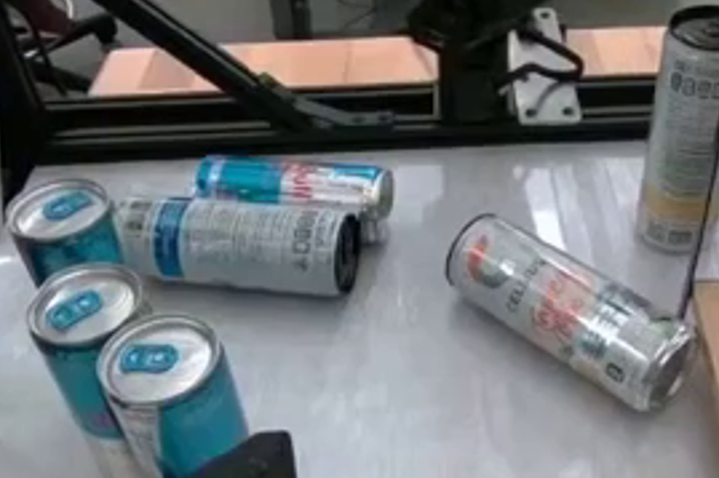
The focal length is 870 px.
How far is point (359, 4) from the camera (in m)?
2.268
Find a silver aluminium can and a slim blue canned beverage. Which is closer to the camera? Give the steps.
Silver aluminium can: pixel (199, 241), depth ≈ 55.4 cm
Slim blue canned beverage: pixel (169, 383), depth ≈ 36.1 cm
Depths: 36.1 < 55.4
Closer to the camera: slim blue canned beverage
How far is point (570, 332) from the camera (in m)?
0.495
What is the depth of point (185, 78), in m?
0.773
